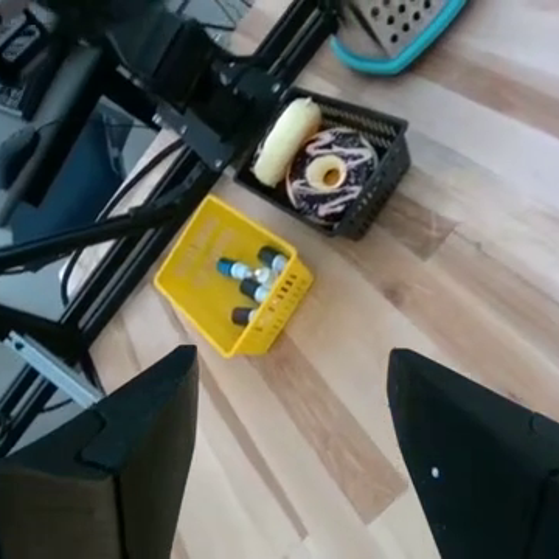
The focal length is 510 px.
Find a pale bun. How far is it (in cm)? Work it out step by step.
Location: (286, 137)
Opposite edges: (259, 179), (312, 101)
Size in the image = sqrt((312 - 259)**2 + (179 - 101)**2) = 94 px
Real size ~ 8.1 cm
Depth = focal length * real size / size in the image = 510 * 8.1 / 94 = 43.9 cm
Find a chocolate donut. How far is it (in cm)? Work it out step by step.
Location: (320, 168)
Opposite edges: (302, 213), (356, 132)
Size in the image = sqrt((356 - 302)**2 + (213 - 132)**2) = 97 px
Real size ~ 8.1 cm
Depth = focal length * real size / size in the image = 510 * 8.1 / 97 = 42.6 cm
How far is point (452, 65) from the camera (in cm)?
45.7
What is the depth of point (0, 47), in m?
0.25
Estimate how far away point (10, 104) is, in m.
0.98
